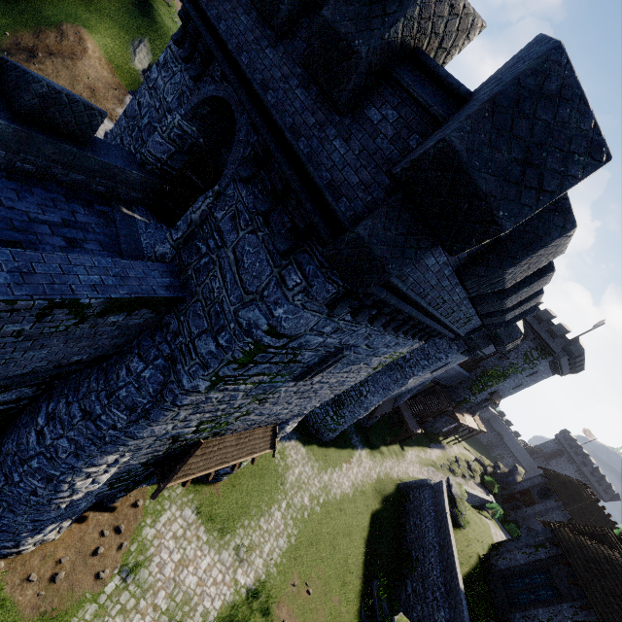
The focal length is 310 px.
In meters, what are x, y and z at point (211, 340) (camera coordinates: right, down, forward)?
(-1.99, 0.59, 6.22)

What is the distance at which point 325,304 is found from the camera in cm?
577

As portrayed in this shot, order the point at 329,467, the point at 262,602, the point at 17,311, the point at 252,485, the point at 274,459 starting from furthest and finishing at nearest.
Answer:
the point at 329,467
the point at 274,459
the point at 252,485
the point at 262,602
the point at 17,311

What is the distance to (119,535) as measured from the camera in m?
12.2

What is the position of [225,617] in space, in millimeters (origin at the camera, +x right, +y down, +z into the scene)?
(-3612, 13025, 13211)

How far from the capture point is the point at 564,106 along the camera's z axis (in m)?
3.10

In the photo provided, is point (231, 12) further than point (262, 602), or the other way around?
point (262, 602)

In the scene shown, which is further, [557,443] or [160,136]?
[557,443]

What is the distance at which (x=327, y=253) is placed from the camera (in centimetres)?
450

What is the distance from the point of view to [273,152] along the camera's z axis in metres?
5.54

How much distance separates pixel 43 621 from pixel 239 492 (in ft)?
29.2

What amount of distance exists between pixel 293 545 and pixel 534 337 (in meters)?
40.9

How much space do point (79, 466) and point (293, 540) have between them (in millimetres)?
14966

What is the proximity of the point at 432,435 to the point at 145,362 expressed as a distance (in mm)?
51015

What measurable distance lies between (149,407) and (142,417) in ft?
1.38

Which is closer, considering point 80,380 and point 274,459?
point 80,380

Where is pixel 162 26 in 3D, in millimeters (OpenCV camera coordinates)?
(-16546, -31735, 34719)

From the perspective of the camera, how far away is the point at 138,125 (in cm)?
939

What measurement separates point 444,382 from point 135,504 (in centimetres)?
3796

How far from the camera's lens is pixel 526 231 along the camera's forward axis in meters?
5.18

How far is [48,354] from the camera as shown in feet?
19.0

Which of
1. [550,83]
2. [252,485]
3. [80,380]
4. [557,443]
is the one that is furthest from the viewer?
[557,443]

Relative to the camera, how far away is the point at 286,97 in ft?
18.0
